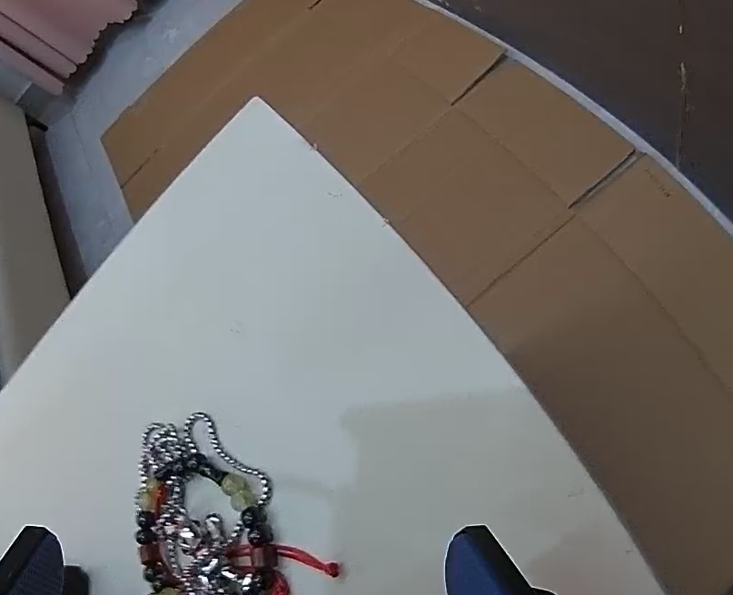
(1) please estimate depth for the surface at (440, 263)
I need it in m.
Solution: 0.706 m
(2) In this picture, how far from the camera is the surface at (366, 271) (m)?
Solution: 0.200 m
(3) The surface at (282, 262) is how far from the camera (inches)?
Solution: 8.7 in
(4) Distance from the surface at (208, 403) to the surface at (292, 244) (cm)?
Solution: 7.2 cm
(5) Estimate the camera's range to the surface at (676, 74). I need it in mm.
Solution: 478 mm
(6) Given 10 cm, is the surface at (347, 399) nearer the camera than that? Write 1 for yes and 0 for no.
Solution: 0
